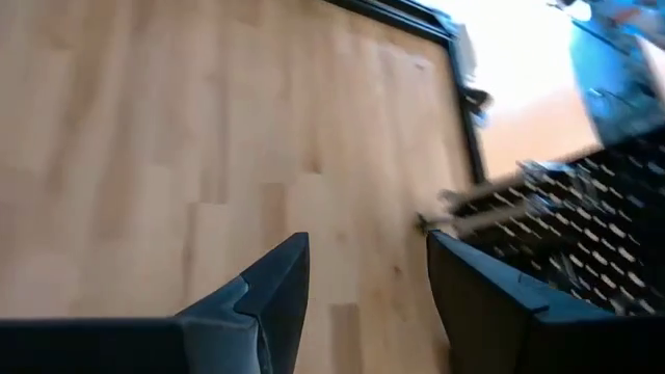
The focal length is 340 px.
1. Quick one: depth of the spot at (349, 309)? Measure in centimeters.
44.0
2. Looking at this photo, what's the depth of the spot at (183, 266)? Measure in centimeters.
36.6
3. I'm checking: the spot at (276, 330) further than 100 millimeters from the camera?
No
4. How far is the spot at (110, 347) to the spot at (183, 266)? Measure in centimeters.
36.7
